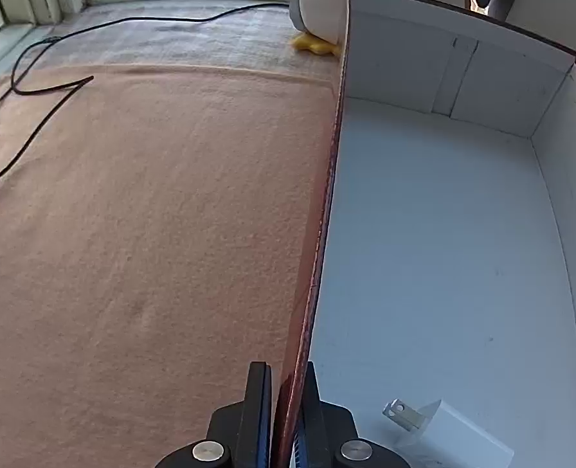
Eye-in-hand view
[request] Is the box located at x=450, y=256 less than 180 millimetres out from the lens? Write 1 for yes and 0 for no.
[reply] 0
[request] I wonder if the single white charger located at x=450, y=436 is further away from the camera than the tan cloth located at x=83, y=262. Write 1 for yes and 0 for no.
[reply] 0
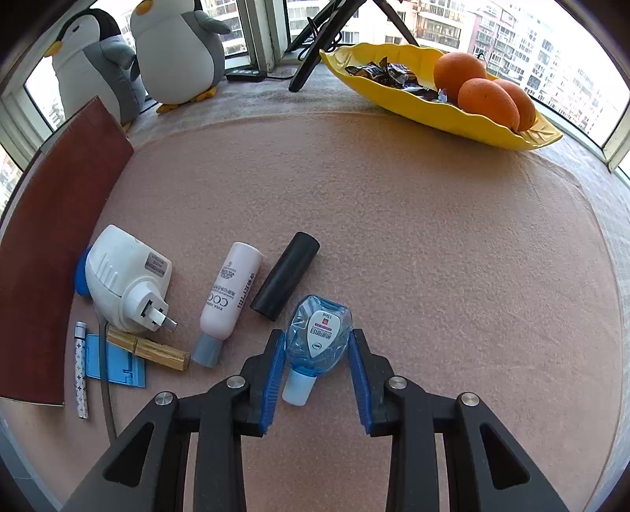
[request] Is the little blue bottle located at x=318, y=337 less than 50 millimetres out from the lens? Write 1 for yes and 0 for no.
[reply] 0
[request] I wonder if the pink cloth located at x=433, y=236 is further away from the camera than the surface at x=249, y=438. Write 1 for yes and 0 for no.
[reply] 1
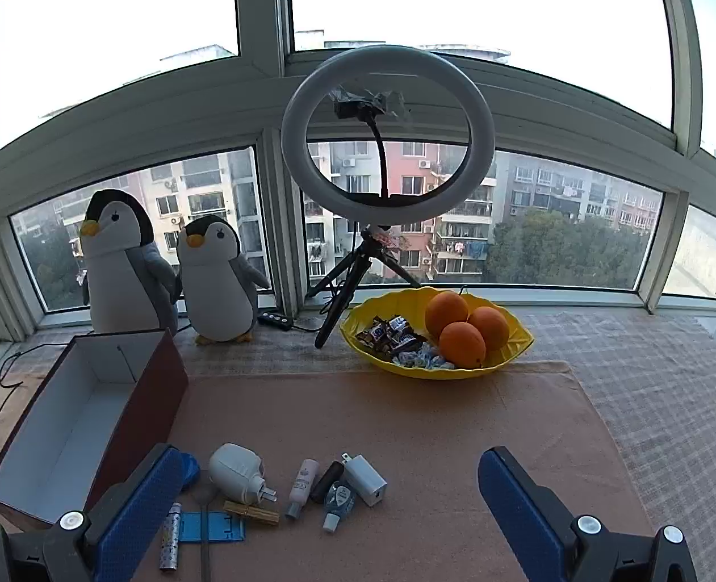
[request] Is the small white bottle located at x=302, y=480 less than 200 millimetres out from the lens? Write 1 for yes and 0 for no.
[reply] 0
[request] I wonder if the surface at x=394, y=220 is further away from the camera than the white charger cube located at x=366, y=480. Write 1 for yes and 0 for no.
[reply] 1
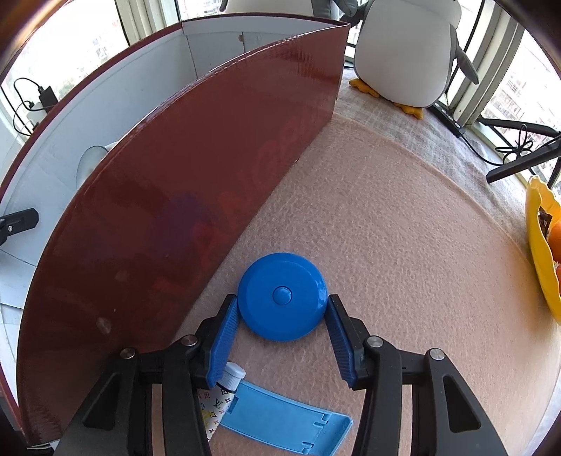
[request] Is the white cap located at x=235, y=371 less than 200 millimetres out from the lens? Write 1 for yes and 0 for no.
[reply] 1
